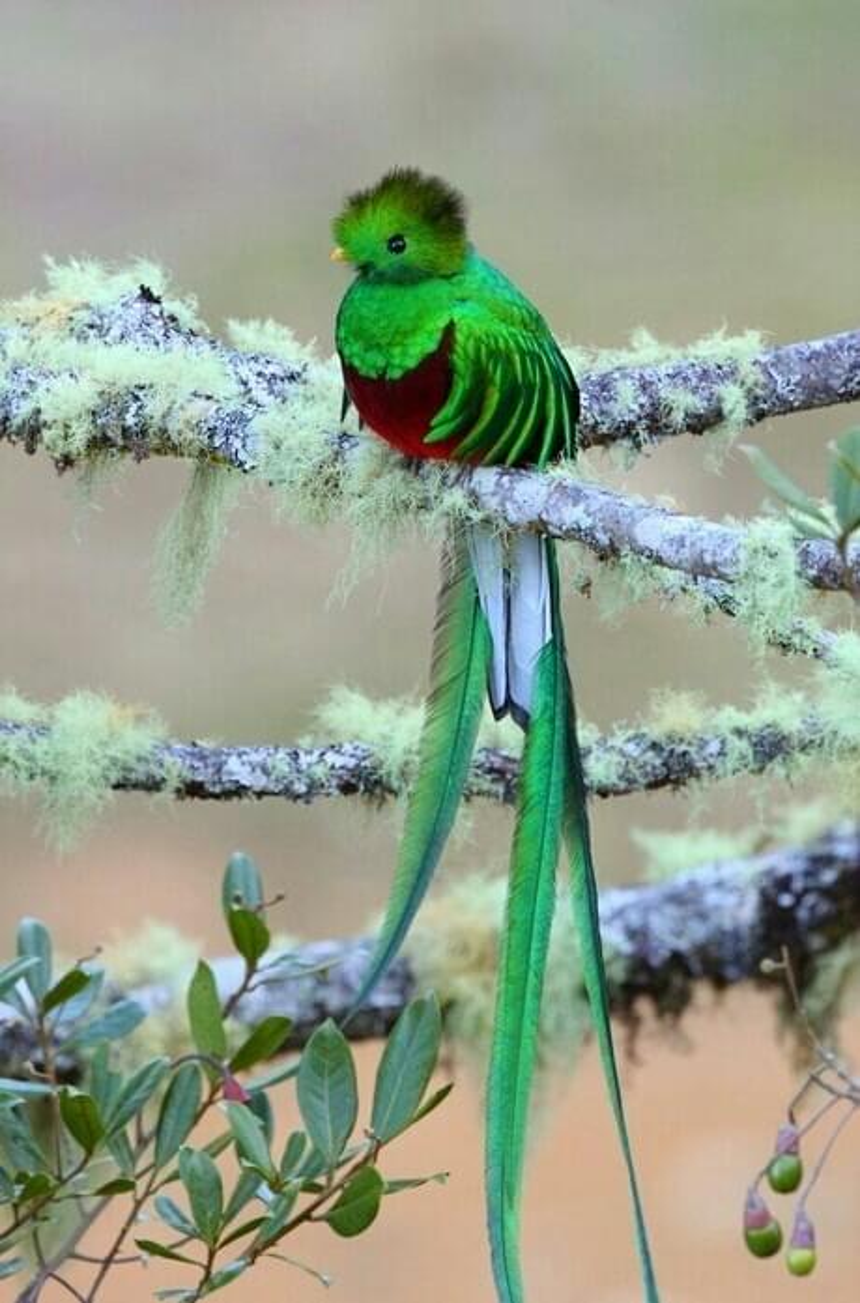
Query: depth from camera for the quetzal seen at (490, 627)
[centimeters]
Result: Depth: 202.6 cm.
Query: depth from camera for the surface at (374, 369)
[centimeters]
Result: Depth: 204.4 cm.
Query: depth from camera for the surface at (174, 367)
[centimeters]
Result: Depth: 217.3 cm.
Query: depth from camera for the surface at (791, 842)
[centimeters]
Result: Depth: 258.7 cm.
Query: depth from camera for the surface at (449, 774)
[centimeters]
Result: Depth: 199.3 cm.
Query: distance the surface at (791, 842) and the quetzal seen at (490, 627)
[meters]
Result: I get 0.639 m.
